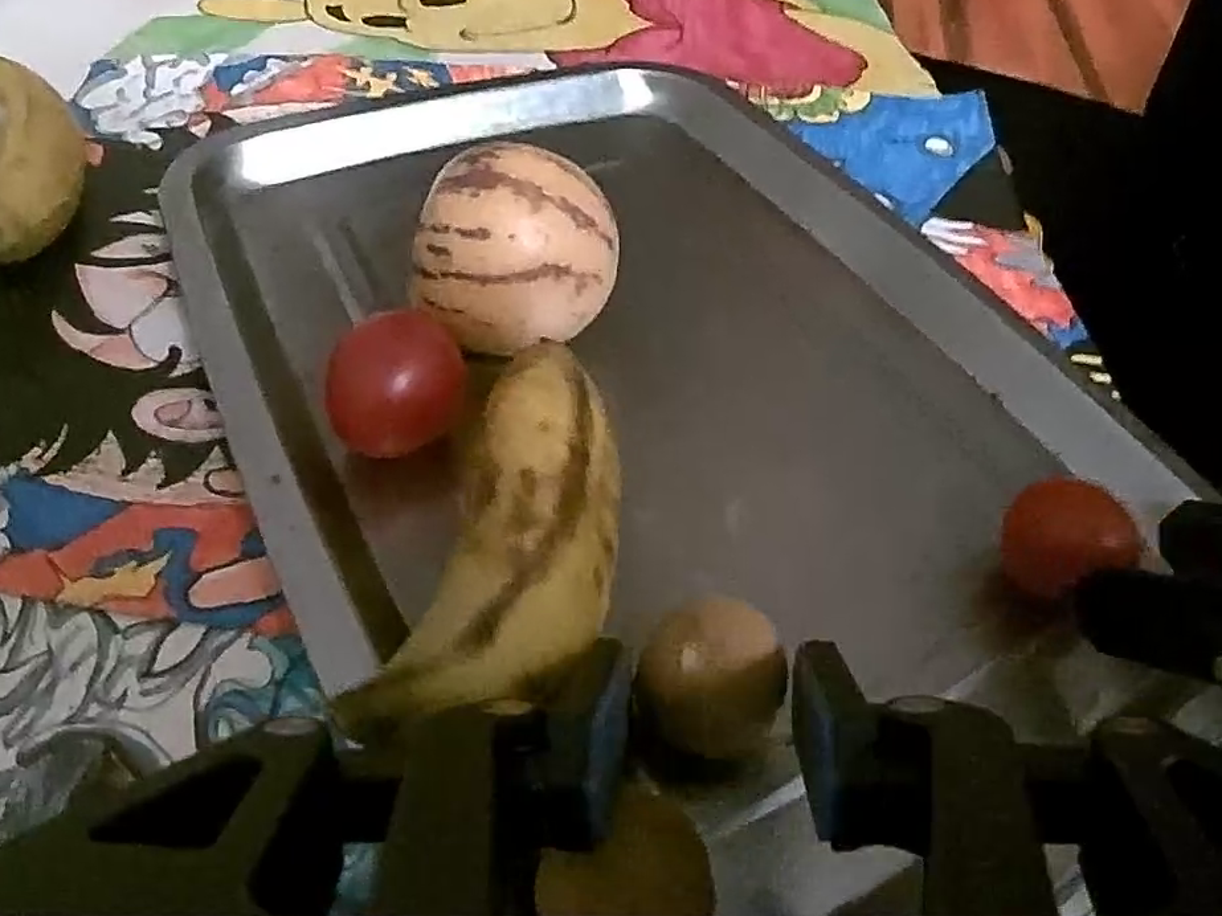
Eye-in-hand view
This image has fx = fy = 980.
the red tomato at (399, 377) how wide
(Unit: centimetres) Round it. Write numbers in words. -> Three centimetres
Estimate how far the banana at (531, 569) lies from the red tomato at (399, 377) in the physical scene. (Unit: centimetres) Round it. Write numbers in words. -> Six centimetres
